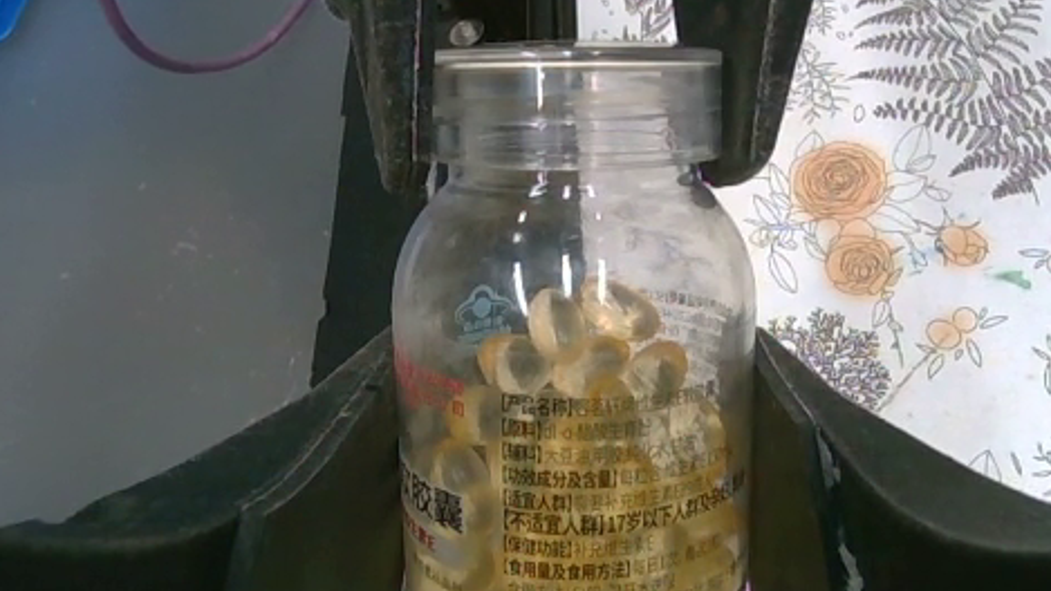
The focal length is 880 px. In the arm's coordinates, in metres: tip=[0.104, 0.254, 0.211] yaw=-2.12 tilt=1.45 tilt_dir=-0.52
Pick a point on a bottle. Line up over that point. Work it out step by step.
Bottle: at (572, 312)
Spot straight below the gripper: (582, 344)
Error right in the image: about 0.012 m
Error up in the image: about -0.017 m (measured parallel to the ground, though from here the point appears above the landing spot)
Image right, in the arm's axes = (cos(yaw), sin(yaw)) = (cos(-2.12), sin(-2.12)) = (-0.522, -0.853)
Image up, in the arm's axes = (-sin(yaw), cos(yaw)) = (0.853, -0.522)
Move = error right * image right + error up * image up = 0.012 * (-0.522, -0.853) + (-0.017) * (0.853, -0.522) = (-0.021, -0.001) m
Target = tip + move = (0.104, 0.254) + (-0.021, -0.001) = (0.083, 0.253) m
Length of the move = sqrt((-0.021)^2 + (-0.001)^2) = 0.021 m
Lined up before moving (within 0.02 m)? 0.021 >= 0.02, so no
